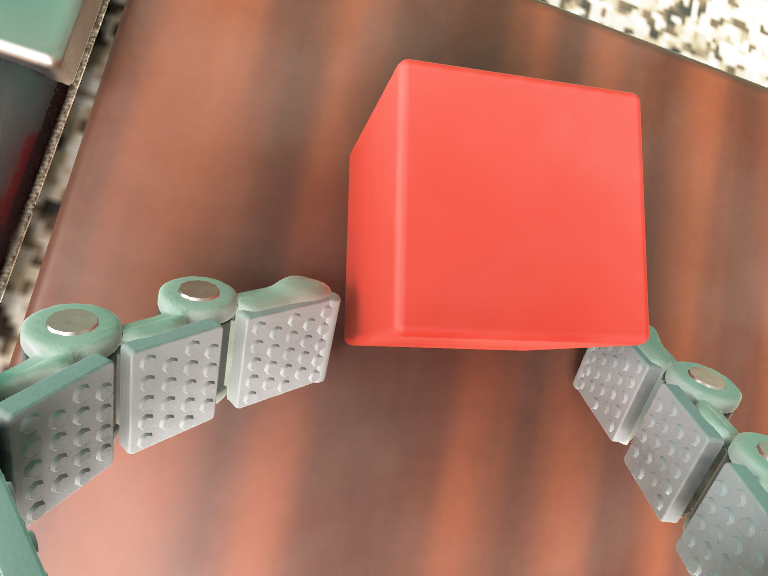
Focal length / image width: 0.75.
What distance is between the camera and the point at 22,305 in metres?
0.142

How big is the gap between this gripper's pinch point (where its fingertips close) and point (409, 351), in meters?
0.009

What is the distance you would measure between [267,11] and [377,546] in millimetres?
137

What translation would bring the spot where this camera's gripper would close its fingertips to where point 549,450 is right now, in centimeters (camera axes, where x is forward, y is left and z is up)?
(0.5, -3.5, -3.5)

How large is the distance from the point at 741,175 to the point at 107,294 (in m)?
0.184

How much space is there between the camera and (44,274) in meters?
0.132

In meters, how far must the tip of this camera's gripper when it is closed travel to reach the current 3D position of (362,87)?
0.063

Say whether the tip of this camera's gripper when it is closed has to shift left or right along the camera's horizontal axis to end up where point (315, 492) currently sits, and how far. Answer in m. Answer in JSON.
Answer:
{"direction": "left", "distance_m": 0.025}

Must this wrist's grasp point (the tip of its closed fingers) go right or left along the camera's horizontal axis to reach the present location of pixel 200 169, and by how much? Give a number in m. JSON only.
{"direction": "left", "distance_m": 0.053}

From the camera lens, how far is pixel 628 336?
0.354 ft

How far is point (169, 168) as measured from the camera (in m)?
0.140

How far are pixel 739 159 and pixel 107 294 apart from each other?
18.5 centimetres

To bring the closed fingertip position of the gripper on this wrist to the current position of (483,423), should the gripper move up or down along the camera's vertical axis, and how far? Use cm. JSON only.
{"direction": "down", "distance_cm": 2.7}

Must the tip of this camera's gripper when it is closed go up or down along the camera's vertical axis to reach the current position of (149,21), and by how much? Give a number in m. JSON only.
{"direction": "up", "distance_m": 0.073}

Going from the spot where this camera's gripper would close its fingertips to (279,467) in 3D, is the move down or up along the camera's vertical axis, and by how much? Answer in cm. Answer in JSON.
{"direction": "down", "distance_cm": 3.4}

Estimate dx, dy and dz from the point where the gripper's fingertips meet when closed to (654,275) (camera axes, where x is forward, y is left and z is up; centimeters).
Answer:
(2.0, -6.9, 1.2)

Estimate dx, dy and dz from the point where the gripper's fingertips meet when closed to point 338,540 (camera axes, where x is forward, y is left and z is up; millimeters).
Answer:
(-10, 20, -52)

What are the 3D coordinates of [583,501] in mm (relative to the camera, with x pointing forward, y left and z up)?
(155, -53, -57)

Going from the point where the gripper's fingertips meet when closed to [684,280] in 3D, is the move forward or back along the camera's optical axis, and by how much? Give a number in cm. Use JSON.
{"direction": "forward", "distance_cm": 2.2}

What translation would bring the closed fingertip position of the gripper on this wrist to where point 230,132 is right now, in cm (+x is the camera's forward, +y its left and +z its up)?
(-0.5, 4.7, 4.6)
